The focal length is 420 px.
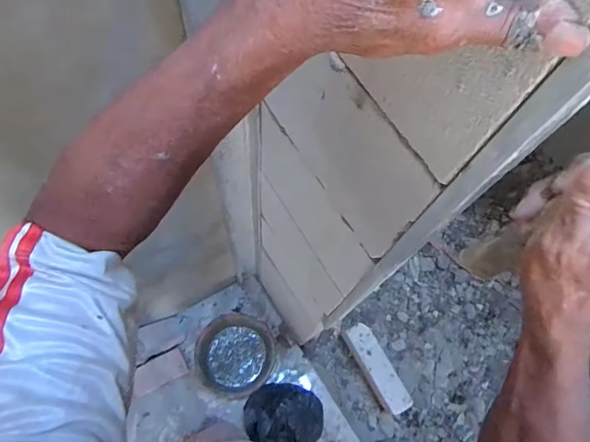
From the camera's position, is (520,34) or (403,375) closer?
(520,34)

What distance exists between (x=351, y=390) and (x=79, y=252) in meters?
1.392

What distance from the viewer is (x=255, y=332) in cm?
133.6

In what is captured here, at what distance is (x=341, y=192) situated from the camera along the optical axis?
0.505 m

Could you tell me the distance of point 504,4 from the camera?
0.575ft

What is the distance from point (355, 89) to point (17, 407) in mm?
321

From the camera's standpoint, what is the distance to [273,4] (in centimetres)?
18.6

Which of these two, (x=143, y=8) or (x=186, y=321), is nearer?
(x=143, y=8)

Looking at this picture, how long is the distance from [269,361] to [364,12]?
4.049 feet

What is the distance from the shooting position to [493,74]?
228 mm

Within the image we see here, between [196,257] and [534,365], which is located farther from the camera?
[196,257]

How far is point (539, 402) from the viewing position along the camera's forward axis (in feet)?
1.031

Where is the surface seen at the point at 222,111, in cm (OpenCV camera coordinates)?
(-3.9, -5.9, 22.2)

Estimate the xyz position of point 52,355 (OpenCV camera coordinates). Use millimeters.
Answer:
(-132, 73, 222)

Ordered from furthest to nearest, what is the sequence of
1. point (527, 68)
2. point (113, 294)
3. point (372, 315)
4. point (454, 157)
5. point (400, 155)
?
1. point (372, 315)
2. point (400, 155)
3. point (454, 157)
4. point (113, 294)
5. point (527, 68)

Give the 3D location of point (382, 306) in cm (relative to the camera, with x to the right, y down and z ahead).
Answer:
(32.7, 32.0, 158.3)

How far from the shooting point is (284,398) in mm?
1271

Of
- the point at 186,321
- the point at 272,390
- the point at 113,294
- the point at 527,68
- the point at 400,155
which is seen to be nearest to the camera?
the point at 527,68

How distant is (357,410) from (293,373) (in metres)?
0.269

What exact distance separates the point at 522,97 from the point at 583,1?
53 millimetres

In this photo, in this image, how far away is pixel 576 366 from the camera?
29.8cm

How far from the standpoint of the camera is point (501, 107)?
235mm

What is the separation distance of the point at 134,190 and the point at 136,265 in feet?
2.529
